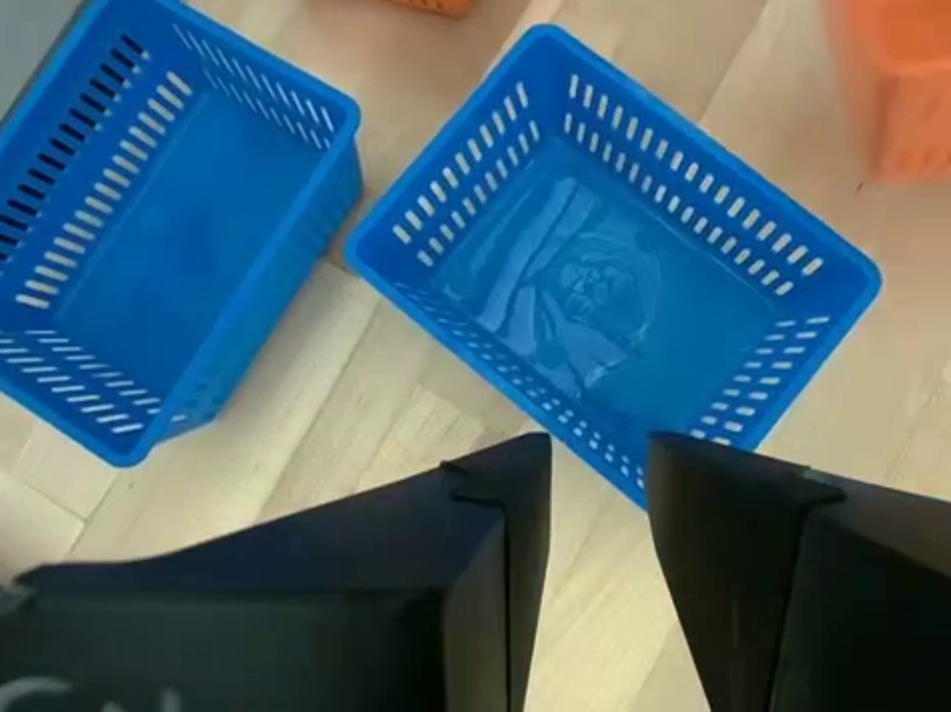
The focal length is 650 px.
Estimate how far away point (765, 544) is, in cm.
6.8
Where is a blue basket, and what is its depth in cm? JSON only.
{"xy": [107, 269], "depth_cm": 29.0}
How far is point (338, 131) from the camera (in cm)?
25.5
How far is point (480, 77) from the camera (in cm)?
29.8
